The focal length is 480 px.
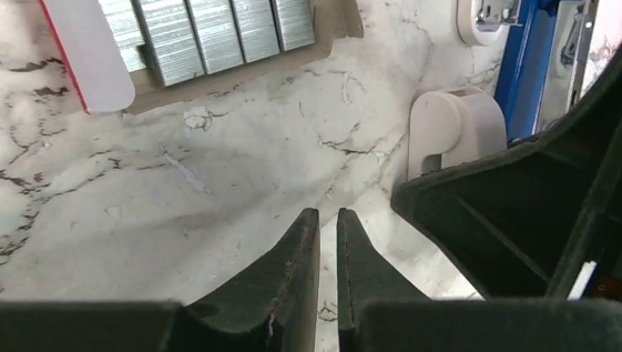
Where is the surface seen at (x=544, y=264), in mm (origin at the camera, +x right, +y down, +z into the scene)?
(77, 29, 153)

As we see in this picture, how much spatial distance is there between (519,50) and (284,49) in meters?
0.142

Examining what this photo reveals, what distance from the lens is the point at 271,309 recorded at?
0.075 m

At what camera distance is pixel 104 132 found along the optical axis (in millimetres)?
131

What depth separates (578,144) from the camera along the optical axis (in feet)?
0.435

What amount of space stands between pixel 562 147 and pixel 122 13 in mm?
126

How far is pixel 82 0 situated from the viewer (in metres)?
0.103

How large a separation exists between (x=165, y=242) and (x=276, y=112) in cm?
5.4

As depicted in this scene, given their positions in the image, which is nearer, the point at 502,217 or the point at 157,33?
the point at 157,33

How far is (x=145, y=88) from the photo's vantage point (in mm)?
131

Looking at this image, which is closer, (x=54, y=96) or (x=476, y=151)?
(x=54, y=96)

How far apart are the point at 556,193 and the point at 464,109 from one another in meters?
0.053

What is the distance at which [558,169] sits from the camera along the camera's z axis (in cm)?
14.3

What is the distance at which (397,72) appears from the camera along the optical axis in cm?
19.3

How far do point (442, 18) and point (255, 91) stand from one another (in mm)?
97

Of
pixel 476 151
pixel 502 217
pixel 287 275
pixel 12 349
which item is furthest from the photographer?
pixel 476 151

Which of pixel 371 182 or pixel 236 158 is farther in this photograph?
pixel 371 182

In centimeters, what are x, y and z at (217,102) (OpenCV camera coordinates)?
(-2.8, -2.2, 14.9)

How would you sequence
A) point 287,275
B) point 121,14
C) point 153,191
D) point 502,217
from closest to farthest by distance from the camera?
point 287,275
point 121,14
point 153,191
point 502,217

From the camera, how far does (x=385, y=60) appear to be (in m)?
0.187

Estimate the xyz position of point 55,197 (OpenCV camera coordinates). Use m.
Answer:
(-0.065, 0.005, 0.128)

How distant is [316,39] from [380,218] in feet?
0.285

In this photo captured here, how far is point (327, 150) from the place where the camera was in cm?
18.0
